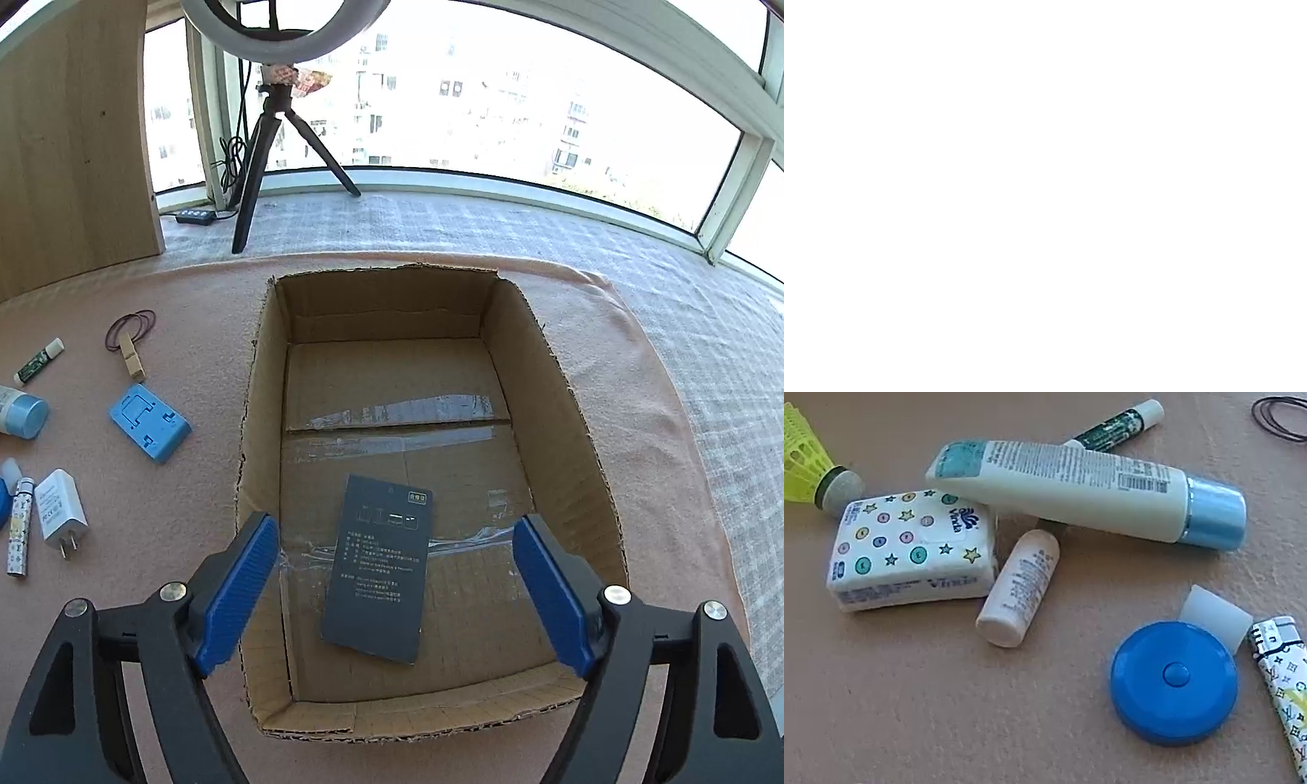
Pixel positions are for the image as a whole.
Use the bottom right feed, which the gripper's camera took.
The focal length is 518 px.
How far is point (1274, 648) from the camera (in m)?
0.207
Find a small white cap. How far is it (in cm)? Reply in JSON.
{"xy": [1215, 615], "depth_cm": 21.2}
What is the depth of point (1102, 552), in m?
0.242
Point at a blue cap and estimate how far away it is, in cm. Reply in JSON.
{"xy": [1214, 515], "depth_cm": 22.1}
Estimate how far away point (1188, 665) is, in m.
0.198
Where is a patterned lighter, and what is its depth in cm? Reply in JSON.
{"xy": [1304, 710], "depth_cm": 19.2}
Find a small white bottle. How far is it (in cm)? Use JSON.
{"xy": [1019, 588], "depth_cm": 20.8}
